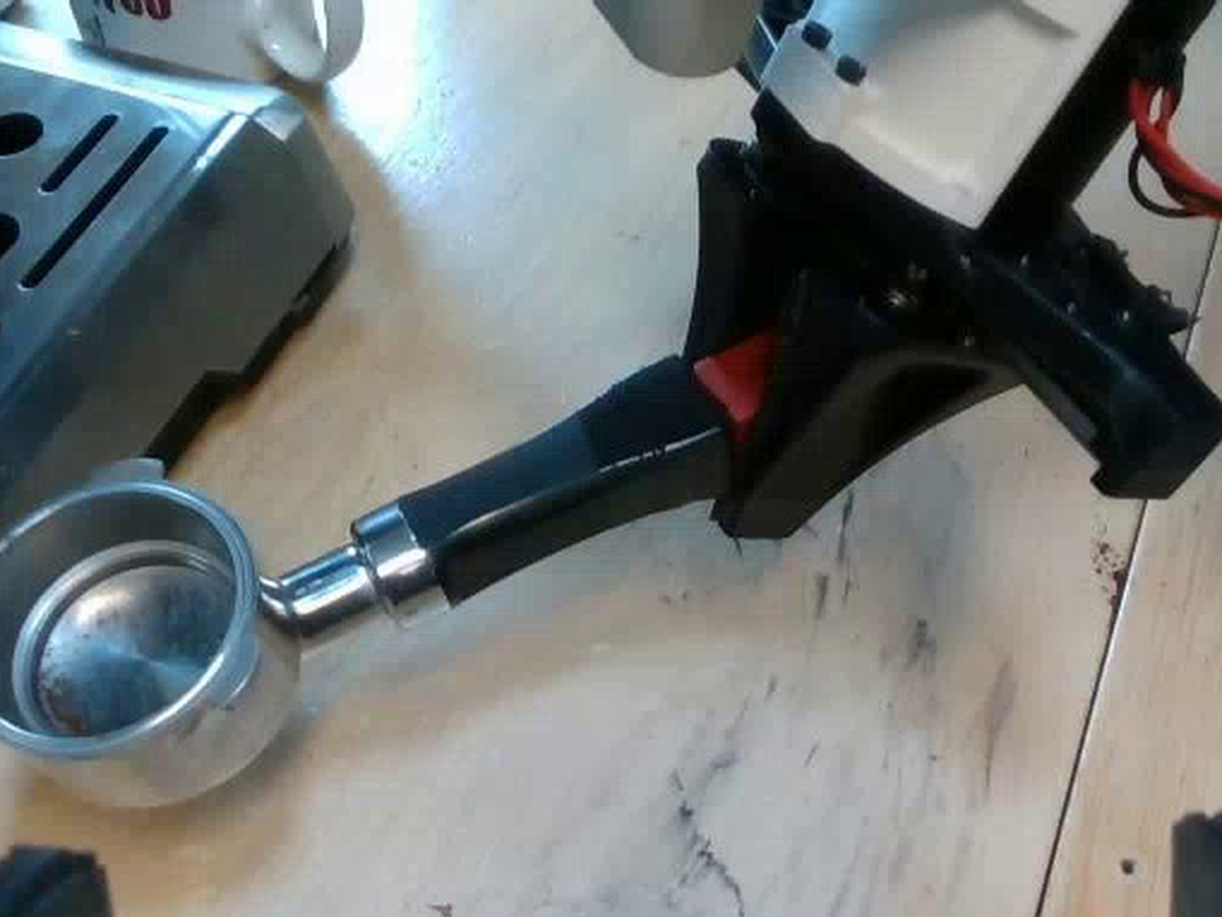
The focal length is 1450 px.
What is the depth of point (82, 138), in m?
0.396
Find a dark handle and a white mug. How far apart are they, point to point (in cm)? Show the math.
Dark handle: pixel (647, 450), depth ~ 30.9 cm
White mug: pixel (267, 46), depth ~ 48.7 cm
Gap across the image ~ 19.6 cm
Depth gap = 48.7 - 30.9 = 17.8 cm
Total distance = sqrt(gap across the image**2 + depth gap**2) = sqrt(19.6**2 + 17.8**2) = 26.5 cm
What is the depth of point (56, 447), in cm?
34.6
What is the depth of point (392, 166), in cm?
47.8
